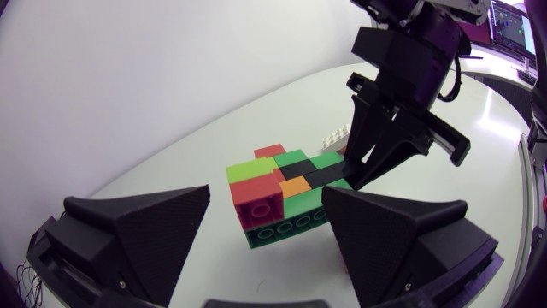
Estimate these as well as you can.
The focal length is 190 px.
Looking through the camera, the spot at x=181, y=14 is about 19.4 inches away.
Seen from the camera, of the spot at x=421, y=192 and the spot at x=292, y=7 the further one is the spot at x=292, y=7.
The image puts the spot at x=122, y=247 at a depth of 1.5 inches.
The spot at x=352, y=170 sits 6.6 inches from the camera.
